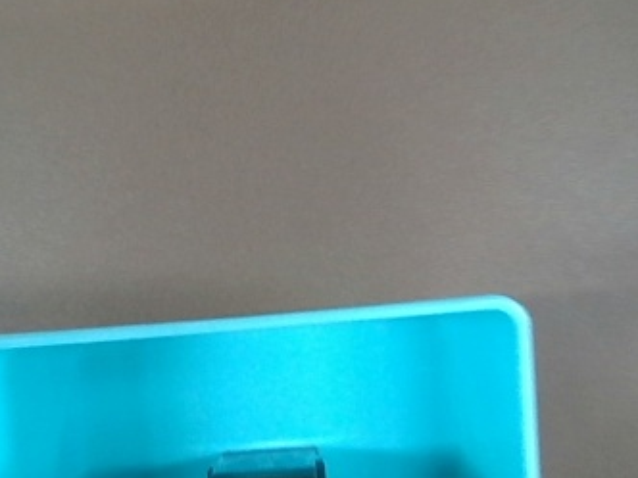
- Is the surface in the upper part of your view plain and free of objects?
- Yes, the upper part of the view shows only a plain surface.
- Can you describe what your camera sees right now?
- I see a bright cyan container with a rounded corner and a raised rim, resting against a plain brownish-grey surface. A dark object is partly visible at the bottom edge of the view. The rest of the scene is empty.
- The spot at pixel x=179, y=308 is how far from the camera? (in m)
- About 0.248 m from the camera.
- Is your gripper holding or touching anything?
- I can't see anything clearly held in my gripper, and I can't tell from this view whether it is touching something.
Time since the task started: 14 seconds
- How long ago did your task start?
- My task started 14 seconds ago.
